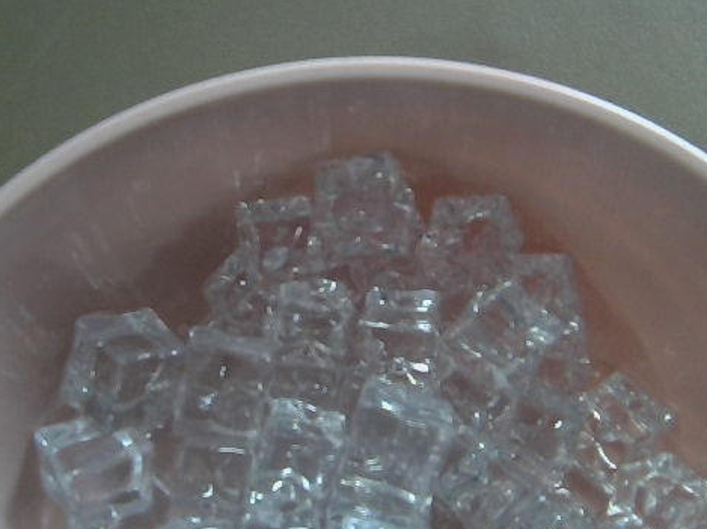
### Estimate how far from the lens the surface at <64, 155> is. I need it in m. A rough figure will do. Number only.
0.11

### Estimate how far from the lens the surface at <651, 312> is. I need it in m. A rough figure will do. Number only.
0.17

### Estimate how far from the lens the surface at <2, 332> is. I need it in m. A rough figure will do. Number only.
0.14

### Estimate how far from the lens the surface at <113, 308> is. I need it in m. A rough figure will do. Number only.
0.18

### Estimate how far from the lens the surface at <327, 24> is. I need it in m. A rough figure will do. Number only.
0.21

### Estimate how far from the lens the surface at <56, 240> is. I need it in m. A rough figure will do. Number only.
0.13

